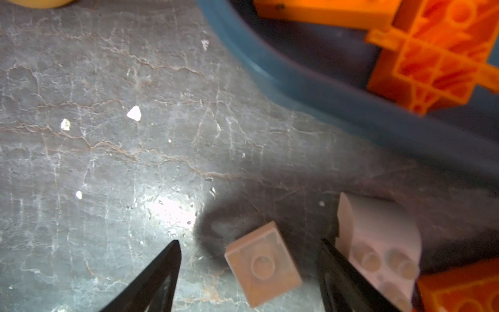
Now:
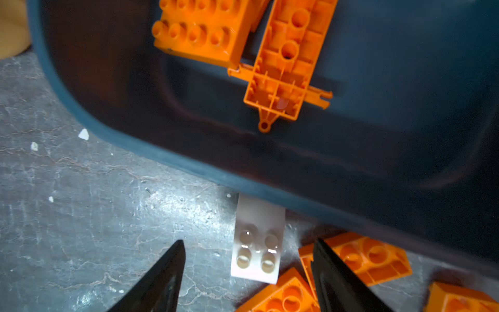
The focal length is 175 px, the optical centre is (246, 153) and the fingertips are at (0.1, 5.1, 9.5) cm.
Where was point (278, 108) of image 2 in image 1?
[439, 87]
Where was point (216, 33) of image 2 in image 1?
out of view
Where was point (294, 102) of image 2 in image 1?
[464, 80]
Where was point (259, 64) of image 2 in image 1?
[419, 28]
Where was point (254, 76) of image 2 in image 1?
[410, 42]
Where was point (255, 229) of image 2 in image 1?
[383, 251]
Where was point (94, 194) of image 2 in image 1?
[138, 192]
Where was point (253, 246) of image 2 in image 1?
[381, 275]
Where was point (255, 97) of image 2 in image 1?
[408, 71]
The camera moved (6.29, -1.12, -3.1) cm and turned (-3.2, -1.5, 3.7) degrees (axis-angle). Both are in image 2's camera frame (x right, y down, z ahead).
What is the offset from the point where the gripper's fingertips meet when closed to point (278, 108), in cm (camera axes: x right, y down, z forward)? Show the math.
Same point in image 1: (439, 87)
Lens distortion: small
With the camera's turn undone = (439, 87) rotated by (3.2, 1.5, -3.7) degrees = (449, 60)
Shift in x = 449 - 278 = 171 px
Pixels from centre = 449 - 246 = 203 px
Depth = (focal length * move right - pixels from centre * move ahead) / shift = (175 * 6.29 - 203 * (-3.1)) / 171 = (1100.75 - (-629.3)) / 171 = 1730.05 / 171 = 10.1 cm
Right of the camera: about 1.9 cm
Down from the camera: about -2.4 cm
From the fingertips = (right, down, depth) - fingertips = (1.9, -2.4, 10.1) - (0.1, 5.1, 9.5) = (1.8, -7.5, 0.6) cm
Would closing now pinch that exact spot? no
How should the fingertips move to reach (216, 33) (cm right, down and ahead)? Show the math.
Same point in image 1: out of view, so can't triangulate
Estimated depth: about 9.3 cm
Right of the camera: about -1.6 cm
Down from the camera: about -5.9 cm
From the fingertips = (right, down, depth) - fingertips = (-1.6, -5.9, 9.3) - (0.1, 5.1, 9.5) = (-1.7, -11.0, -0.2) cm
Would closing now pinch that exact spot? no
